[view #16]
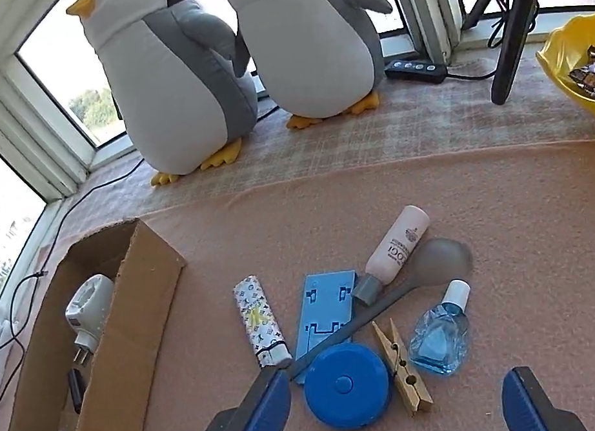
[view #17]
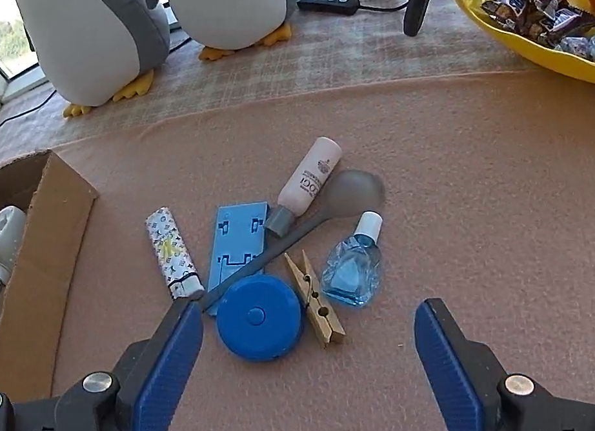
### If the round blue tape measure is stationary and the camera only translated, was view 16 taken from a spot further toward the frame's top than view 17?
yes

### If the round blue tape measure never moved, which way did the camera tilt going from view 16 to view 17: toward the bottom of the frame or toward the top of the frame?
toward the bottom of the frame

